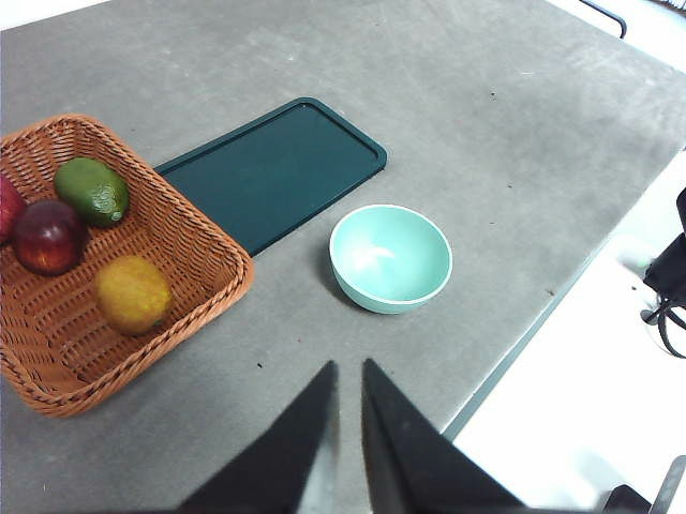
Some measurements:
- Depth to the dark red-purple round fruit at pixel [49, 237], please.
A) 0.417 m
B) 0.235 m
- A
- Depth to the green fruit at pixel [93, 191], please.
A) 0.453 m
B) 0.837 m
- A
- Depth to the small orange-brown oval fruit, please.
A) 1.345 m
B) 0.402 m
C) 0.220 m
D) 0.735 m
- B
